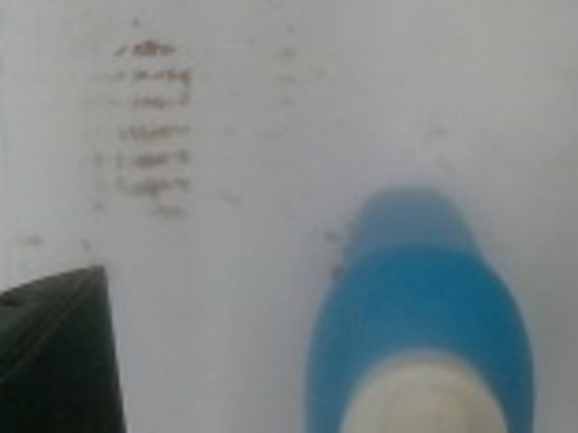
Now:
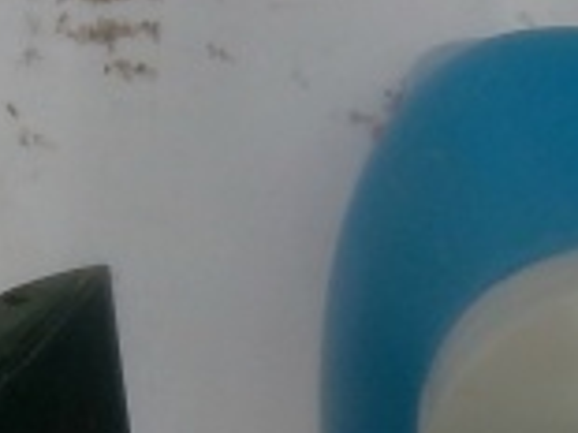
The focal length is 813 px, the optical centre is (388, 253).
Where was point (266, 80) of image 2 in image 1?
[264, 214]
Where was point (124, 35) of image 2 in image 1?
[164, 188]
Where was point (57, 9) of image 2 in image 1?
[116, 173]
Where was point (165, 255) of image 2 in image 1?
[198, 340]
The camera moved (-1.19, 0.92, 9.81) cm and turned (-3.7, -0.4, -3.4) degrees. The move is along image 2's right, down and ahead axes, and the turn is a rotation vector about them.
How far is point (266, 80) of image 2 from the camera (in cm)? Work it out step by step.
In image 1: (264, 214)
Lens distortion: small
With the camera's turn undone = (264, 214) rotated by (3.7, 0.4, 3.4) degrees = (273, 154)
Parallax in y = 154 - 80 = 74 px
Pixels from centre = 154 - 253 = -99 px
Depth = (focal length * move down - pixels from centre * move ahead) / parallax = (813 * 0.92 - (-99) * 9.81) / 74 = (747.96 - (-971.19)) / 74 = 1719.15 / 74 = 23.2 cm
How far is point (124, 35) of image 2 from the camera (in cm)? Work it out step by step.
In image 1: (164, 188)
Lens distortion: small
With the camera's turn undone = (164, 188) rotated by (3.7, 0.4, 3.4) degrees = (174, 122)
Parallax in y = 122 - 35 = 87 px
Pixels from centre = 122 - 253 = -131 px
Depth = (focal length * move down - pixels from centre * move ahead) / parallax = (813 * 0.92 - (-131) * 9.81) / 87 = (747.96 - (-1285.11)) / 87 = 2033.07 / 87 = 23.4 cm
